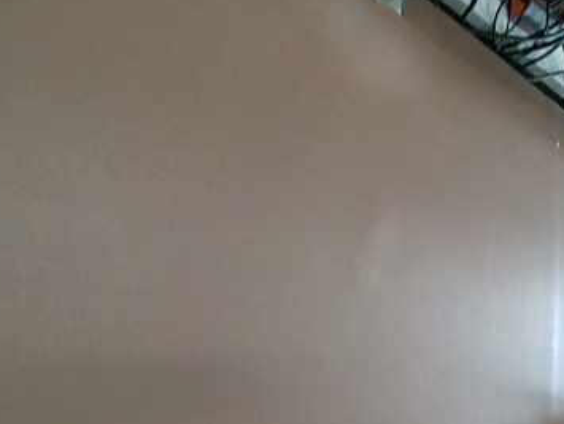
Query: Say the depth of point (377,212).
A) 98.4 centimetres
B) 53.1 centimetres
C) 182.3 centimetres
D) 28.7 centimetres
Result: B
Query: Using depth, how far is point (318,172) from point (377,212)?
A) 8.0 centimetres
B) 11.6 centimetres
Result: A
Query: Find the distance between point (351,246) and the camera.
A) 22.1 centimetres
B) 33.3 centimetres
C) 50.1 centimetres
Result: C
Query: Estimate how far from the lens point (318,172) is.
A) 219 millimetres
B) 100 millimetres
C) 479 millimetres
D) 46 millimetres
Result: C
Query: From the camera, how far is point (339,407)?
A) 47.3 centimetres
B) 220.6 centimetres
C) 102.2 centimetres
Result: A
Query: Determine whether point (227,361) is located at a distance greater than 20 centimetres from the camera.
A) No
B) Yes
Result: B
